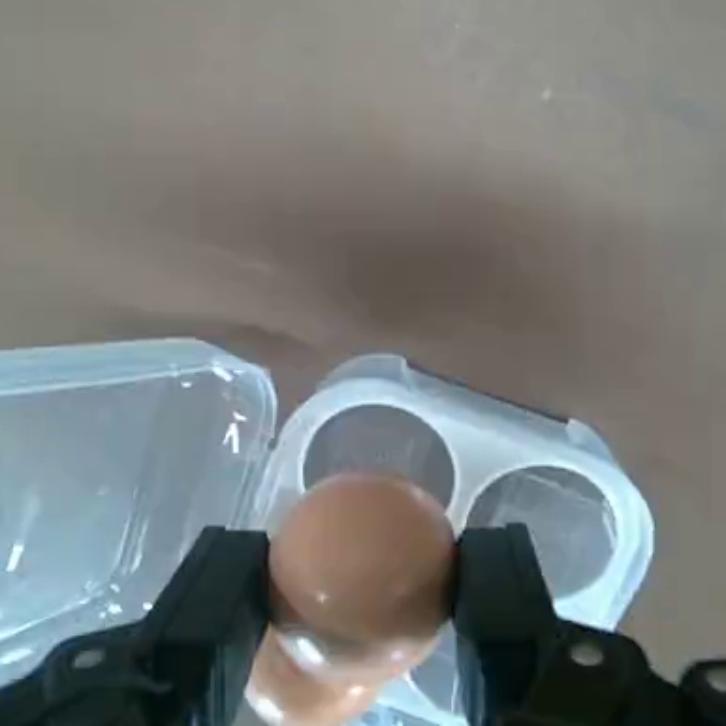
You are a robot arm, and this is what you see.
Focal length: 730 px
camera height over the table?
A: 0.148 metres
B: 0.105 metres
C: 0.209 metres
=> C
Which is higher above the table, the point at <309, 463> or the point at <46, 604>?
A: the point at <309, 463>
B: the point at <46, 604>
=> B
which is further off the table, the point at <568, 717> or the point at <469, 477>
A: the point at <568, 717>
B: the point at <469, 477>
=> A
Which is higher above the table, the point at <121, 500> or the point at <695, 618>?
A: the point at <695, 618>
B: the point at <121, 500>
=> B
